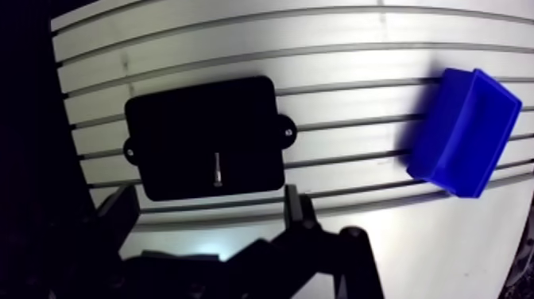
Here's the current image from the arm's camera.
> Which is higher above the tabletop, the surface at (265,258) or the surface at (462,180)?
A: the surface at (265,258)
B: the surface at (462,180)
A: the surface at (265,258)
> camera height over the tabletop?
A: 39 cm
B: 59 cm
A: 39 cm
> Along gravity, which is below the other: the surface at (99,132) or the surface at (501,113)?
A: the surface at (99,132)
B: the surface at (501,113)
A: the surface at (99,132)
